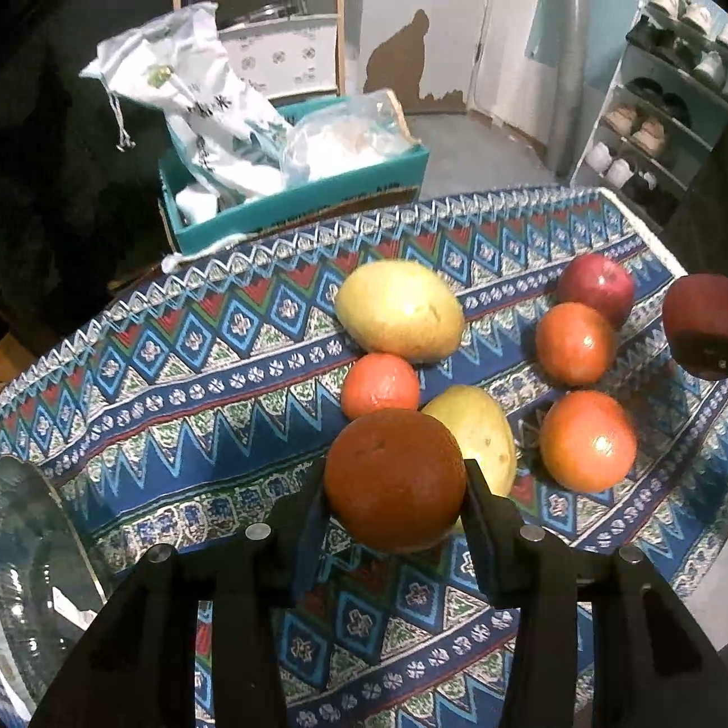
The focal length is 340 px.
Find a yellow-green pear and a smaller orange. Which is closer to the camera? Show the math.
Yellow-green pear: at (482, 437), depth ~ 15.2 cm
Smaller orange: at (379, 387), depth ~ 18.1 cm
Comparison: 15.2 < 18.1
Closer: yellow-green pear
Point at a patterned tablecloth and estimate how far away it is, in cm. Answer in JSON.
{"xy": [171, 392], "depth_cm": 18.8}
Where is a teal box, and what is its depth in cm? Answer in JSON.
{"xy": [306, 202], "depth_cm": 35.6}
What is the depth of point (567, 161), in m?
1.06
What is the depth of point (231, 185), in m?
0.35
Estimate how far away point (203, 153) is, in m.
0.31
